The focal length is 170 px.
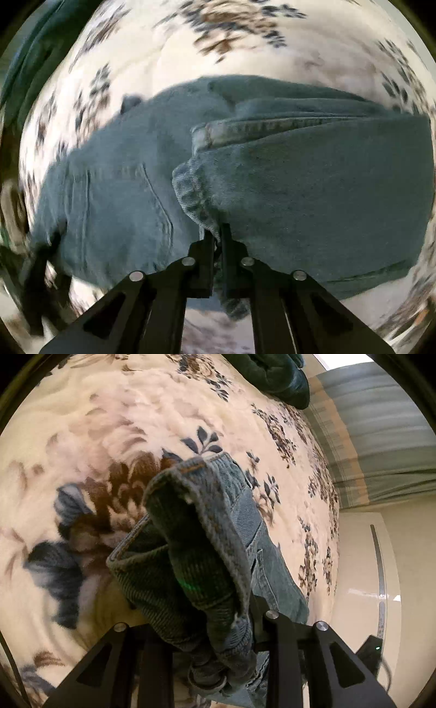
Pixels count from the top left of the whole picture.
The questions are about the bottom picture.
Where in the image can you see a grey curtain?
[381, 444]

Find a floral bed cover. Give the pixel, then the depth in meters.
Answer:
[123,422], 0.128 meters

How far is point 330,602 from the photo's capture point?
66.1 centimetres

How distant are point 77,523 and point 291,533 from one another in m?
0.385

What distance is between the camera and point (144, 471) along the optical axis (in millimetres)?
146

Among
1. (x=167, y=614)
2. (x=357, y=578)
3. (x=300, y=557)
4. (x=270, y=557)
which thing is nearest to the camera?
(x=167, y=614)

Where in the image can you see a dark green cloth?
[272,373]

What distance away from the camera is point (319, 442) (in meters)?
1.067

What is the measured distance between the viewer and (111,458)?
0.400 ft

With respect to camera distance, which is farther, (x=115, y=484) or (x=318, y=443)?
(x=318, y=443)

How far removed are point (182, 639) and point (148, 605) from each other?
0.021m

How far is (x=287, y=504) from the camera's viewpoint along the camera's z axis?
0.366 meters

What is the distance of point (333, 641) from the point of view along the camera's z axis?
0.166 feet

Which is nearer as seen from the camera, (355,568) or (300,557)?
(300,557)

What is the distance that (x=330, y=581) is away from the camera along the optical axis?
0.665m

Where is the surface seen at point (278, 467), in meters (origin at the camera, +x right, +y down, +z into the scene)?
(0.144, -0.175, 0.369)

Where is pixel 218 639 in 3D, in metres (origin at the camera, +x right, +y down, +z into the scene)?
(0.000, 0.042, 0.061)

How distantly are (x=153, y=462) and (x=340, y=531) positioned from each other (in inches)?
55.64

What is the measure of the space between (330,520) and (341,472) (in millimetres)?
766

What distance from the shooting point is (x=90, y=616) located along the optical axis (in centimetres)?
9.7
